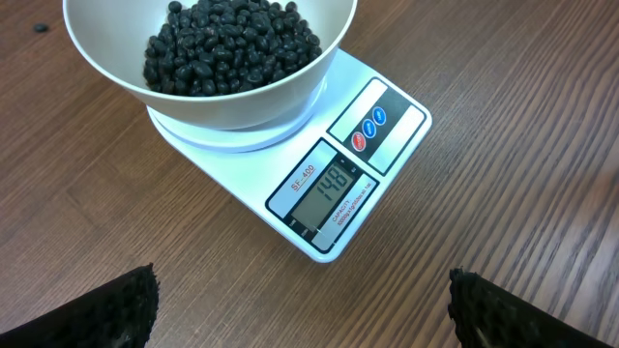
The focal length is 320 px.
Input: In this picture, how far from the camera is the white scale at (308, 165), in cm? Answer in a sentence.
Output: From where the picture was taken, the white scale at (308, 165) is about 23.0 cm away.
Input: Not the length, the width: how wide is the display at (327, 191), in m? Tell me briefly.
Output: The display at (327, 191) has a width of 0.020 m.
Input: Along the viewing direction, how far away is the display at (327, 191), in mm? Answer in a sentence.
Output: In this image, the depth of the display at (327, 191) is roughly 227 mm.
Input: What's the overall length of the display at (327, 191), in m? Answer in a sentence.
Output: Measured along its longest side, the display at (327, 191) is about 0.051 m.
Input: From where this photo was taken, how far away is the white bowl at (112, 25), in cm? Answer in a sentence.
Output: Seen from the camera, the white bowl at (112, 25) lies at a depth of 20.5 cm.
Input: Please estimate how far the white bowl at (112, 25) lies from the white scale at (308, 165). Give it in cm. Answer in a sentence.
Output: The segment joining the white bowl at (112, 25) and the white scale at (308, 165) has a length of 16.1 cm.
